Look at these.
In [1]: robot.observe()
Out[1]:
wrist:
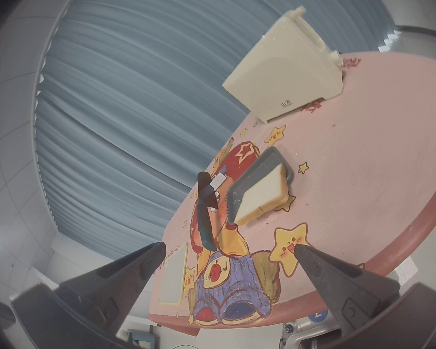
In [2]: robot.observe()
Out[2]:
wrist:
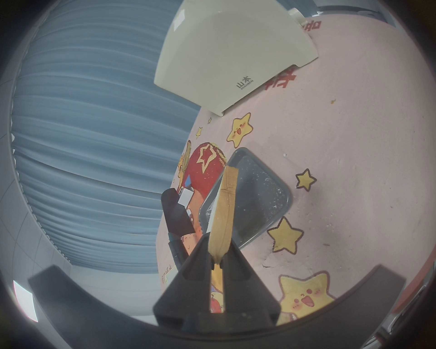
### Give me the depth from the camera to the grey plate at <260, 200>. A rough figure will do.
12 centimetres, roughly.

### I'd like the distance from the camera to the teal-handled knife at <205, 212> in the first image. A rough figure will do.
It's 29 centimetres away.

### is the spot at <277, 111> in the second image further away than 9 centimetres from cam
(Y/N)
Y.

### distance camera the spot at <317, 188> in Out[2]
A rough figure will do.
Approximately 8 centimetres.

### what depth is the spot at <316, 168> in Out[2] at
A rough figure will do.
I'd estimate 9 centimetres.

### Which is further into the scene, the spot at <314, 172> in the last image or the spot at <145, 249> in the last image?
The spot at <145, 249> in the last image is the farther one.

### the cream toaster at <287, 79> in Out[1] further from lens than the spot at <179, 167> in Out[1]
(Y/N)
N.

